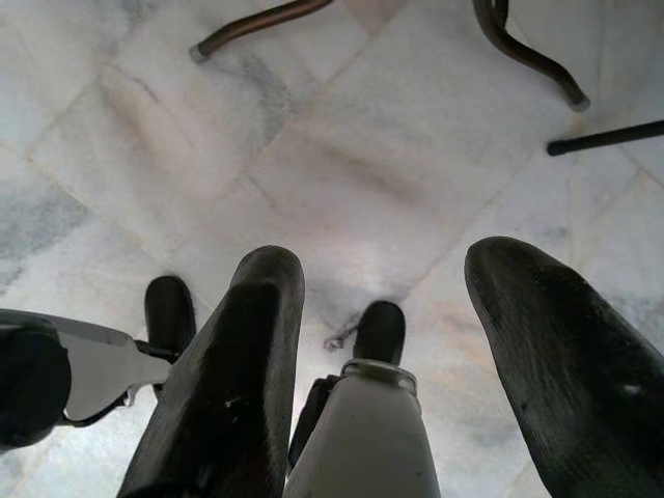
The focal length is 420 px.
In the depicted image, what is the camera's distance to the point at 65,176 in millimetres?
650

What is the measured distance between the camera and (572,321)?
0.064m

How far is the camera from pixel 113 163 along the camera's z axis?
0.652m

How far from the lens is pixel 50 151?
652mm

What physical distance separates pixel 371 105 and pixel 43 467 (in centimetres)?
74.6

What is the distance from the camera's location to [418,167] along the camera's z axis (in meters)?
0.655

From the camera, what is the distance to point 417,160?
656 mm

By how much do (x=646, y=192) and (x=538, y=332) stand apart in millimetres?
767

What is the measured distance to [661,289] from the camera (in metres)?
0.663

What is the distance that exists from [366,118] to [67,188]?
479mm

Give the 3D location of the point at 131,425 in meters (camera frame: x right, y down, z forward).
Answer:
(-0.305, 0.270, 0.634)

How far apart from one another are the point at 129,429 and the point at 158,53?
58.6 cm

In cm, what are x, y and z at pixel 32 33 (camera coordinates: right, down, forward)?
(-47.5, -34.1, 66.1)

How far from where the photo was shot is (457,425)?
638mm

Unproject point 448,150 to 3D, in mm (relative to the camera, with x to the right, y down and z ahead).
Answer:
(183, -152, 657)

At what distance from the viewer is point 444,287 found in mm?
647

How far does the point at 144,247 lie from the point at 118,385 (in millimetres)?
286

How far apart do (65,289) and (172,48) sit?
1.357 feet
